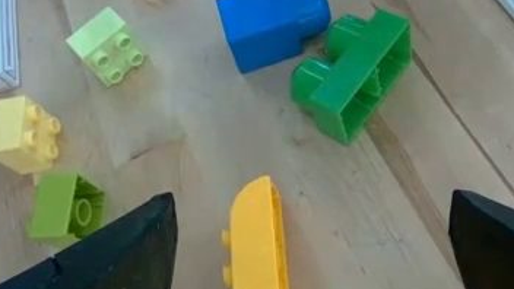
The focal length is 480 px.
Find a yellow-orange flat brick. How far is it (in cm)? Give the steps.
Position in the image: (256, 251)
Opposite edges: (229, 256), (285, 251)
Apparent span = sqrt((285 - 229)**2 + (256 - 251)**2) = 56 px
Actual span ~ 2.4 cm
Distance = focal length * actual span / apparent span = 480 * 2.4 / 56 = 20.6 cm
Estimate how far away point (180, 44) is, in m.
0.293
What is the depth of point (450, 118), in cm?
24.5
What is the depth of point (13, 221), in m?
0.259
